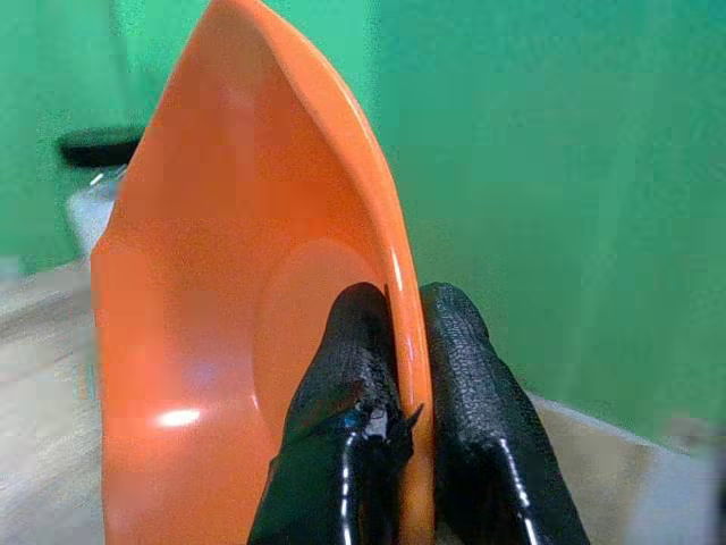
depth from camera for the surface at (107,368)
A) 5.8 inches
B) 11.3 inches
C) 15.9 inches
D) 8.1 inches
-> D
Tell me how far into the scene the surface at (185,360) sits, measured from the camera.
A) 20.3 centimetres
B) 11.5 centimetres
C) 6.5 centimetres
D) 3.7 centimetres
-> A
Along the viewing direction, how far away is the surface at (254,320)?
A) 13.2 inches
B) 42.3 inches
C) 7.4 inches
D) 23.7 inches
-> C
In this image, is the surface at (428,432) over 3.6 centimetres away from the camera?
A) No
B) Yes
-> B
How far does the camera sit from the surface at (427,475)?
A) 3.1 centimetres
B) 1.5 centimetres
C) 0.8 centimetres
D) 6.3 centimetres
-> D
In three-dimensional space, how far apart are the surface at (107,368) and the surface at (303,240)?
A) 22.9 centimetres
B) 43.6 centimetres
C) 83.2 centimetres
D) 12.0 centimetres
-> D
